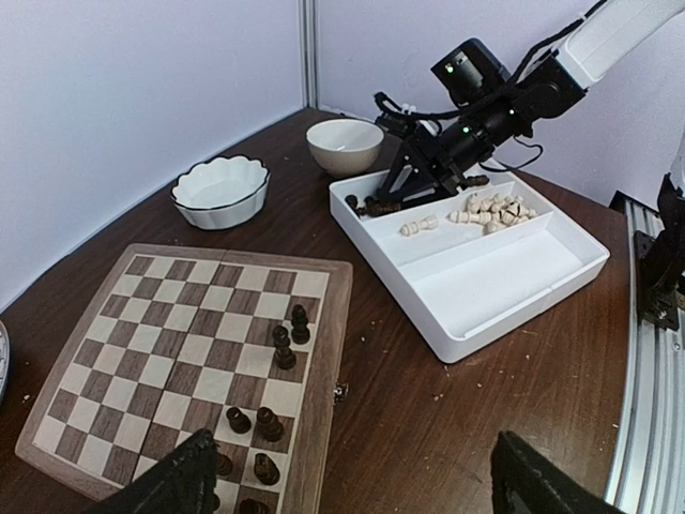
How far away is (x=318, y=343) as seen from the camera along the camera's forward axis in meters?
0.310

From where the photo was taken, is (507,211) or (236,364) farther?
(507,211)

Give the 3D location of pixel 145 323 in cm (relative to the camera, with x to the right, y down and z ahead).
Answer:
(-20.7, 5.6, 31.7)

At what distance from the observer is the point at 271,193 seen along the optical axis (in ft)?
1.691

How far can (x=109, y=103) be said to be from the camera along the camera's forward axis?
16.37 inches

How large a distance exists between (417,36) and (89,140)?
1.990 ft

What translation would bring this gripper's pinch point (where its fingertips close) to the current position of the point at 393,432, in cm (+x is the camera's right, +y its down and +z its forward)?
(3.3, 8.4, 18.4)

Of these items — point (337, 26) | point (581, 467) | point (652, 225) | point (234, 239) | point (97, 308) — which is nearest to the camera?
point (581, 467)

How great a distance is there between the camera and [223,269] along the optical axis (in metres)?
0.370

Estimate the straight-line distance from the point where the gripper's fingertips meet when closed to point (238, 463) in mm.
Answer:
187

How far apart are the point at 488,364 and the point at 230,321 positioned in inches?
9.78

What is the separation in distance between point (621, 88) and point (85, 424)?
0.846m

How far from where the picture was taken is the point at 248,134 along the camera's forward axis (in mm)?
700

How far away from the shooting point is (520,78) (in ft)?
1.076

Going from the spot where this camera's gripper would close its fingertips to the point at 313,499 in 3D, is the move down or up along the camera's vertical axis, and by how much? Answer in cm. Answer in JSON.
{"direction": "down", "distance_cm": 11.0}

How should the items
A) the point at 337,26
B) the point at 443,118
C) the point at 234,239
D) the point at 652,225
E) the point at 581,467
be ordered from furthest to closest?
the point at 337,26, the point at 652,225, the point at 234,239, the point at 443,118, the point at 581,467

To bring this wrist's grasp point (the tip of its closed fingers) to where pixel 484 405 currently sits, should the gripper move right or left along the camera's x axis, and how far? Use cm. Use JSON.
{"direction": "right", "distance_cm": 11.7}

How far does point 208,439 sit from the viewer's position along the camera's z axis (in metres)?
0.088

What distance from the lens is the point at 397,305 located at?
37.2 centimetres

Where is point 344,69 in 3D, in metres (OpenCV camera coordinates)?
(-0.018, -0.446, 0.728)

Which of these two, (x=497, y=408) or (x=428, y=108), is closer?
(x=497, y=408)

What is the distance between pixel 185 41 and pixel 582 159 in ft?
2.415

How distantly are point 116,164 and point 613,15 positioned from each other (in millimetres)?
679

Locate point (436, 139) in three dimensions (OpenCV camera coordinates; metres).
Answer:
(0.095, -0.144, 0.383)

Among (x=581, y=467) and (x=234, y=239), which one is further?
(x=234, y=239)

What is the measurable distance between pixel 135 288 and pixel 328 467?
0.275 m

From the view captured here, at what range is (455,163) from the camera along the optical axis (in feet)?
1.317
